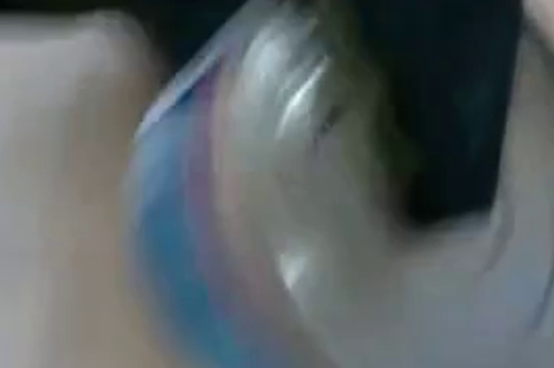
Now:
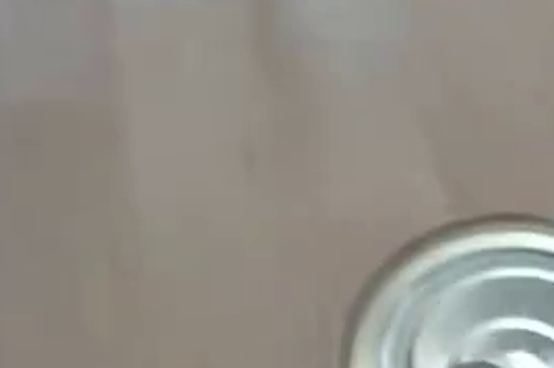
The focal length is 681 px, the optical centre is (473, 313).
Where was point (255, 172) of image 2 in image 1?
hidden
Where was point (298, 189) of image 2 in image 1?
out of view
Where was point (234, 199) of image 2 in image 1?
out of view
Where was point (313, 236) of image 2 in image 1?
out of view
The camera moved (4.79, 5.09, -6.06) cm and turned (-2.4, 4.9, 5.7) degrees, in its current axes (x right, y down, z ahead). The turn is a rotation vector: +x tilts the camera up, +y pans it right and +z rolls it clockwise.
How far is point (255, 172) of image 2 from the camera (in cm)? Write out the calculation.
Same point in image 1: hidden, so can't triangulate
Depth ≈ 22.2 cm
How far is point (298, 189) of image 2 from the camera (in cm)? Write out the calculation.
Same point in image 1: out of view, so can't triangulate
Depth ≈ 22.1 cm
